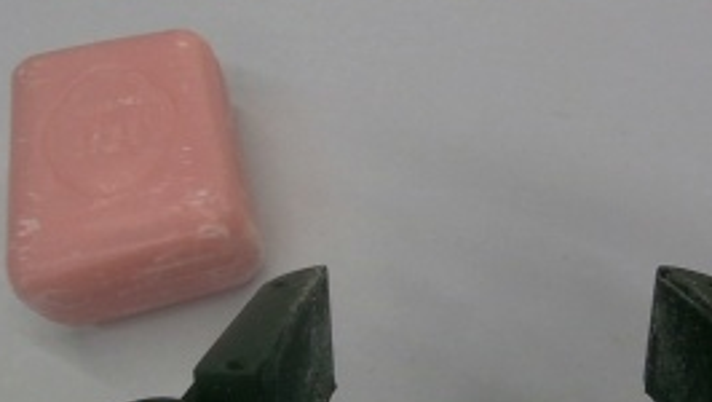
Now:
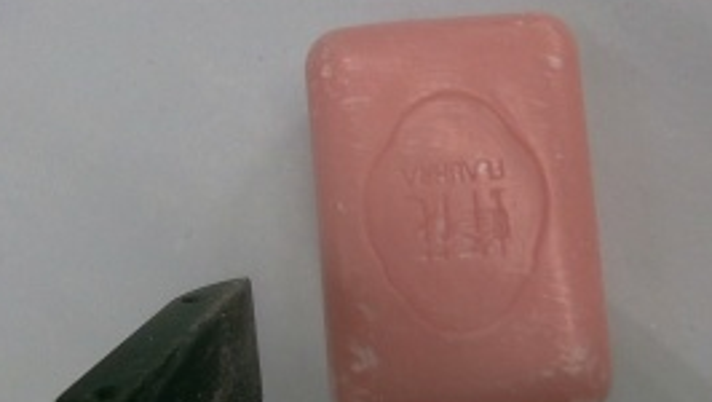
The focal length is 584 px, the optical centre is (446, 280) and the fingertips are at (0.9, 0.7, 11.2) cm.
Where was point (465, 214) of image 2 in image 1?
[115, 129]
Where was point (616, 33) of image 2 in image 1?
[273, 69]
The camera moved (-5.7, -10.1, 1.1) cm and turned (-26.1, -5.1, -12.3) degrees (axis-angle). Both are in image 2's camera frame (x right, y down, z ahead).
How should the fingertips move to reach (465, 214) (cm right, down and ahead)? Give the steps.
Match in image 1: (115, 129)
Lens distortion: small
With the camera's turn undone = (115, 129) rotated by (26.1, 5.1, 12.3) degrees = (176, -289)
Parallax in y = -289 − 214 = -503 px
Pixels from centre = -289 − 280 = -569 px
Depth = (focal length × move down − pixels from centre × move ahead) ÷ parallax = (584 × (-10.1) − (-569) × 1.1) ÷ (-503) = (-5898.4 − (-625.9)) ÷ (-503) = -5272.5 ÷ (-503) = 10.5 cm
Right of the camera = (x − centre x) × depth ÷ focal length = (465 − 446) × 10.5 ÷ 584 = 0.3 cm
Down from the camera = (y − centre y) × depth ÷ focal length = (214 − 280) × 10.5 ÷ 584 = -1.2 cm
Offset = (right, down, depth) − fingertips = (0.3, -1.2, 10.5) − (0.9, 0.7, 11.2) = (-0.6, -1.9, -0.7) cm
Would closing now pinch that exact spot? no
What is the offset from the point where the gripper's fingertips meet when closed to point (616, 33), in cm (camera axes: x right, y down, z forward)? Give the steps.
Match in image 1: (273, 69)
Lens distortion: small
With the camera's turn undone = (273, 69) rotated by (26.1, 5.1, 12.3) degrees = (377, -355)
Parallax in y = -355 − 33 = -388 px
Pixels from centre = -355 − 280 = -635 px
Depth = (focal length × move down − pixels from centre × move ahead) ÷ parallax = (584 × (-10.1) − (-635) × 1.1) ÷ (-388) = (-5898.4 − (-698.5)) ÷ (-388) = -5199.9 ÷ (-388) = 13.4 cm
Right of the camera = (x − centre x) × depth ÷ focal length = (616 − 446) × 13.4 ÷ 584 = 3.9 cm
Down from the camera = (y − centre y) × depth ÷ focal length = (33 − 280) × 13.4 ÷ 584 = -5.7 cm
Offset = (right, down, depth) − fingertips = (3.9, -5.7, 13.4) − (0.9, 0.7, 11.2) = (3.0, -6.4, 2.2) cm
Would closing now pinch that exact spot? no
